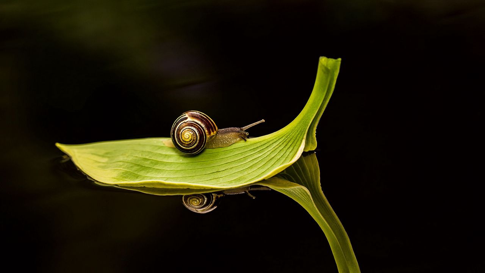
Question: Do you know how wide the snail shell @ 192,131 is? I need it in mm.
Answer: It's about 20mm across.

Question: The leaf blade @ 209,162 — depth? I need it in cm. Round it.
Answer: Somewhere near 22cm.

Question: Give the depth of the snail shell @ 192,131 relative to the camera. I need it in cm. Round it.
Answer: 21cm from the camera.

